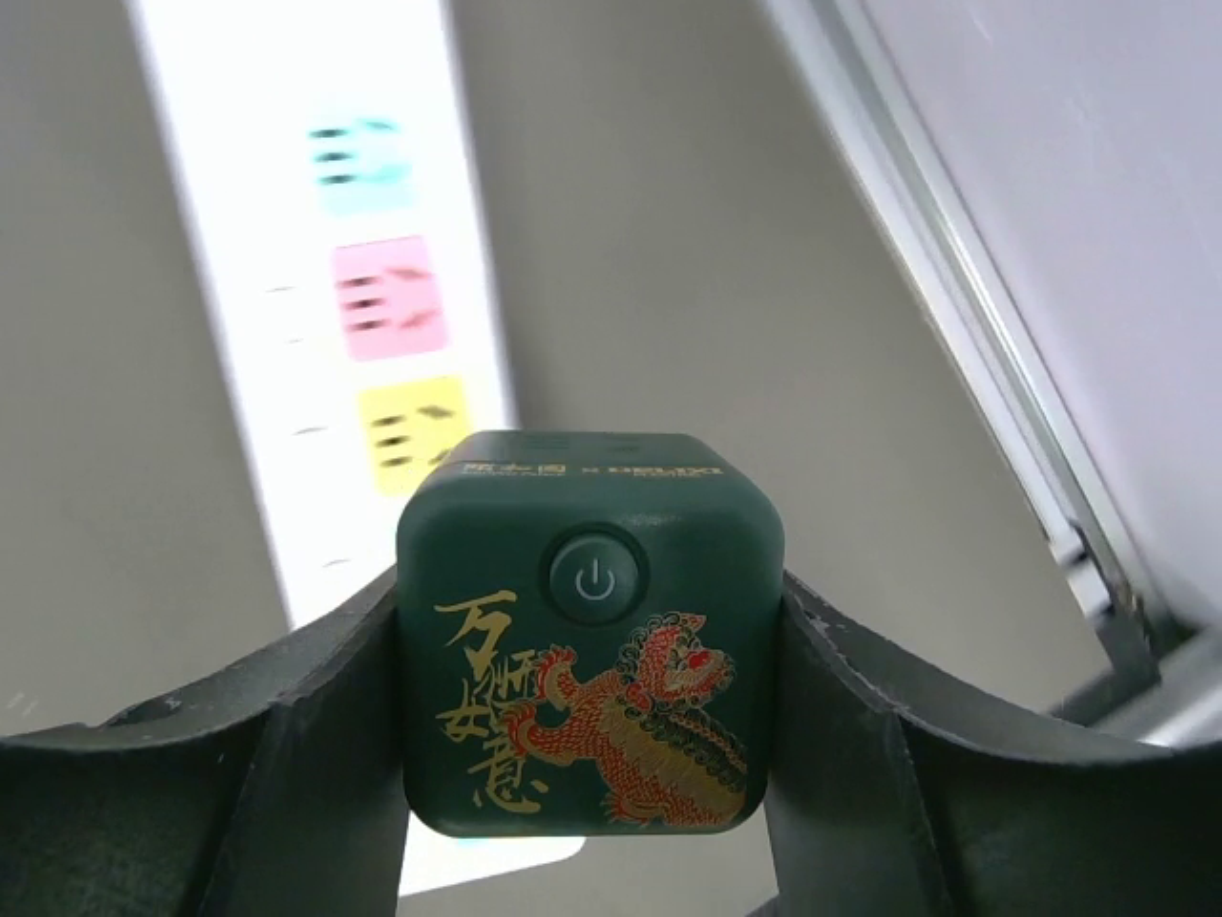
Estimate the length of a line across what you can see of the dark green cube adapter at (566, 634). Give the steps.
True span: about 5.2 cm
Opposite edges: (401, 634), (774, 634)
Span in the image = 774 - 401 = 373 px
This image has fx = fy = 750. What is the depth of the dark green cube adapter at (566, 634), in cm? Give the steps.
Distance from the camera = focal length * true span / span in the image = 750 * 5.2 / 373 = 10.5 cm
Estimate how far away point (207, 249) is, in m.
0.213
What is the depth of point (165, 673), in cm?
26.0
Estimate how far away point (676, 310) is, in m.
0.261
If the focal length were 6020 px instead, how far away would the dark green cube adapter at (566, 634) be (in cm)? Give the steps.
Distance from the camera = focal length * true span / span in the image = 6020 * 5.2 / 373 = 83.9 cm
